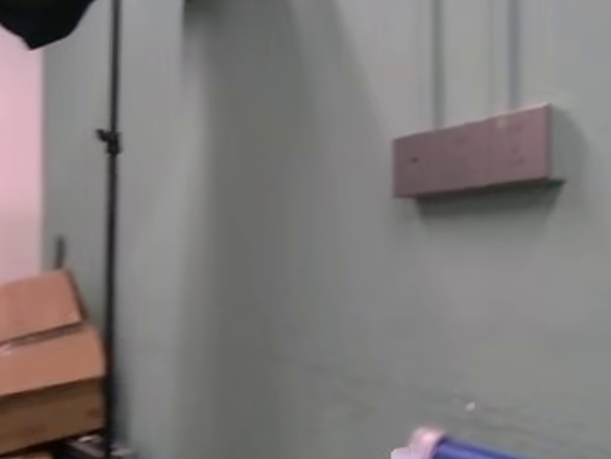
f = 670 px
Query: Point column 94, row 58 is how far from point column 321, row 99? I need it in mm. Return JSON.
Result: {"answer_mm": 1276}
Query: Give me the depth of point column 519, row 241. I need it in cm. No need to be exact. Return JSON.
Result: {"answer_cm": 82}
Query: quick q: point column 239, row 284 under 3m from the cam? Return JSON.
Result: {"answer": true}
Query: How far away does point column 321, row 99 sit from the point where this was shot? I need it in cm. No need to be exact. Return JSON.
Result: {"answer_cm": 118}
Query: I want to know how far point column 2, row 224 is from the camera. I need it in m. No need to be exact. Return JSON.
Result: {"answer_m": 2.60}
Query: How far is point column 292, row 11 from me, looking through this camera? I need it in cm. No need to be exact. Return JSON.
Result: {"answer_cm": 127}
